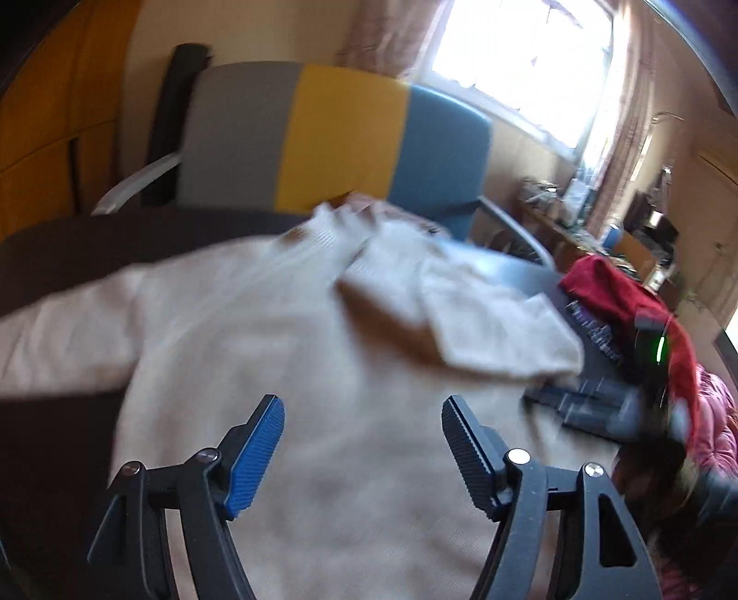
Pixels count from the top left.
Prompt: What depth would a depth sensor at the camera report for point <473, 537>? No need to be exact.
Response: Its depth is about 13 cm.

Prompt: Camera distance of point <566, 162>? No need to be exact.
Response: Depth: 119 cm.

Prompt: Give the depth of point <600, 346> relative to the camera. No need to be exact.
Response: Estimated at 38 cm.

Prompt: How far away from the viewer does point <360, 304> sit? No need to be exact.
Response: 27 cm or so.

